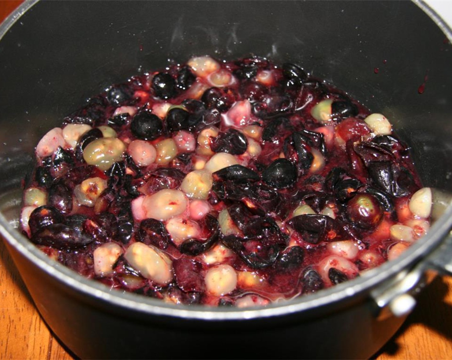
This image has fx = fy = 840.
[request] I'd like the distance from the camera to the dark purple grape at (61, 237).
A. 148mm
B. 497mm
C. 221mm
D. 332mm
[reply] D
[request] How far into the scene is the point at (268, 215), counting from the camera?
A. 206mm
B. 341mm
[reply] B
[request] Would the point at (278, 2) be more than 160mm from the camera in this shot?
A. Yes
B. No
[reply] A
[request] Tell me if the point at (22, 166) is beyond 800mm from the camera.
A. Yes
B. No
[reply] B
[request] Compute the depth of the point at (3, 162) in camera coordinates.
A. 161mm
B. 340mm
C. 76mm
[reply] B
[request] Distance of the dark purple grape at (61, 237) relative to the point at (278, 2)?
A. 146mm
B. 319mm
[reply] A
